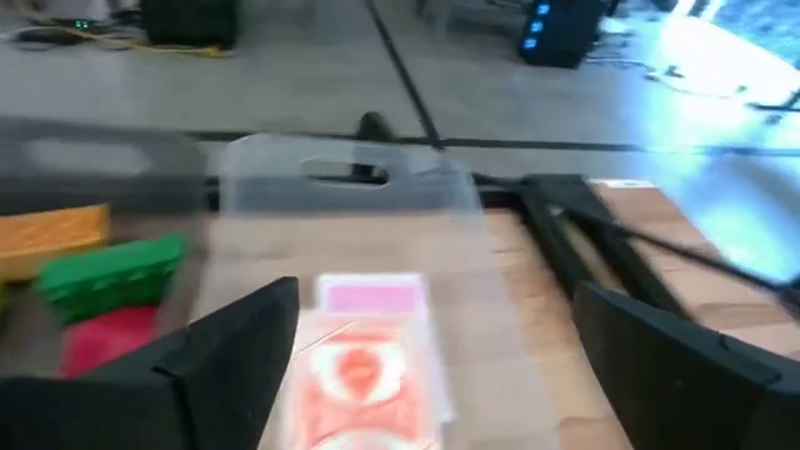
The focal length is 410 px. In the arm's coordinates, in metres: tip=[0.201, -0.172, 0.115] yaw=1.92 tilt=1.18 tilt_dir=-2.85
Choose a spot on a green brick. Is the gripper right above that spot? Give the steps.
Green brick: at (95, 281)
Where the gripper would land: (393, 429)
Gap right in the picture ≈ -0.153 m
Gap up in the picture ≈ 0.062 m
Picture right, in the arm's axes = (cos(yaw), sin(yaw)) = (cos(1.92), sin(1.92)) = (-0.342, 0.940)
Picture up, in the arm's axes = (-sin(yaw), cos(yaw)) = (-0.940, -0.342)
Move = gap right × picture right + gap up × picture up = -0.153 × (-0.342, 0.940) + 0.062 × (-0.940, -0.342) = (-0.006, -0.165) m
Target = tip + move = (0.201, -0.172) + (-0.006, -0.165) = (0.195, -0.337) m
Length of the move = √((-0.006)² + (-0.165)²) = 0.165 m
Lined up (within 0.02 m)? 0.165 ≥ 0.02, so no
